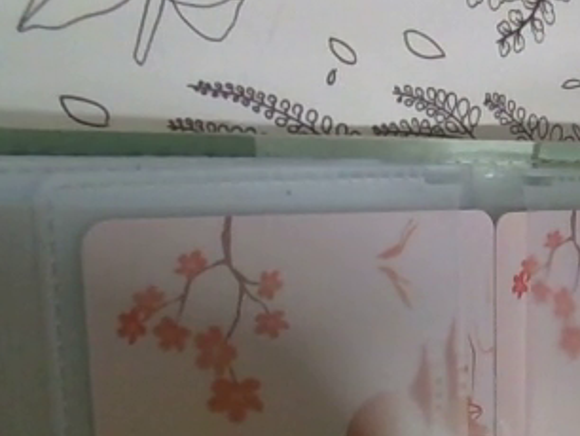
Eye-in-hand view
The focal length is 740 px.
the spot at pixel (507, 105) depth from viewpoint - 11.4 cm
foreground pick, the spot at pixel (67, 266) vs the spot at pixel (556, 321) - the spot at pixel (67, 266)
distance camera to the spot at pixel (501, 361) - 10.4 cm
